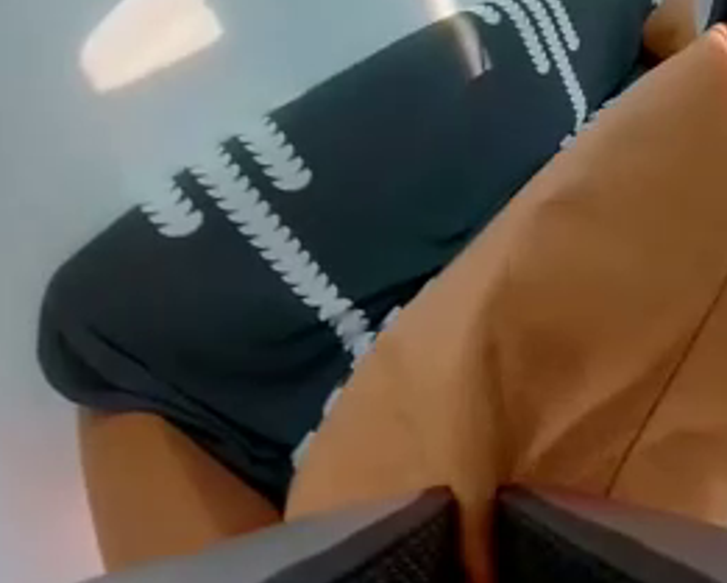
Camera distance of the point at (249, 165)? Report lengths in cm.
47.9 cm
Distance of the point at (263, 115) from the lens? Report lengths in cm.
51.6 cm
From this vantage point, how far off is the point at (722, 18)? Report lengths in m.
0.175 m
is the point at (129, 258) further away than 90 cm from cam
No
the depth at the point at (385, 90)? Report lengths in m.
0.548 m
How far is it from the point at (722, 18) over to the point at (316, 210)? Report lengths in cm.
44.1 cm
